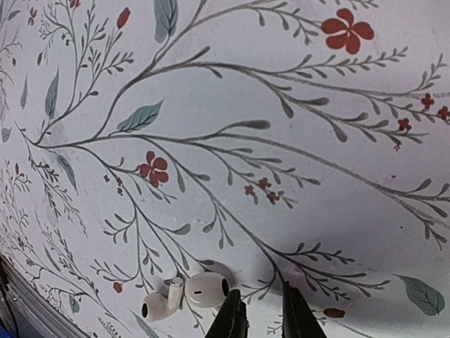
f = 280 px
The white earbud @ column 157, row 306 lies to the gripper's left.
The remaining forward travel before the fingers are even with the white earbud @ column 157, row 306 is 1.2 cm.
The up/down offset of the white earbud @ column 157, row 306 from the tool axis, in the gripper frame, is 2.7 cm down.
